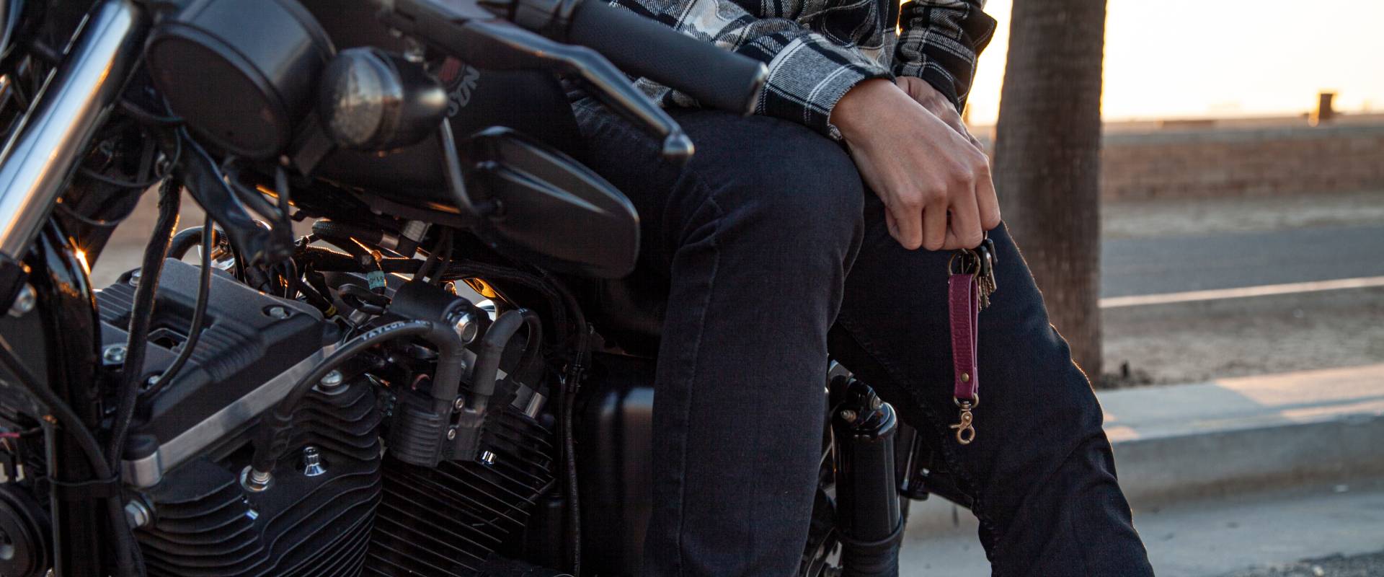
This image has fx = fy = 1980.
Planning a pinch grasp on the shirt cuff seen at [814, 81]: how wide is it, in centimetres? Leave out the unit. 8.7
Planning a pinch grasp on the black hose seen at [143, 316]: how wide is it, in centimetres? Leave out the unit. 1.2
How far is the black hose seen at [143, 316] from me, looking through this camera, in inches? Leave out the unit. 48.8
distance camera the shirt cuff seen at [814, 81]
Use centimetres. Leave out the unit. 139.2
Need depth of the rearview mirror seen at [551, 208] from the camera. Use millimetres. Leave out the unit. 1213
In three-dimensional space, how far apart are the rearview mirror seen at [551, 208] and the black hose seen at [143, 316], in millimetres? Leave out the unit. 267
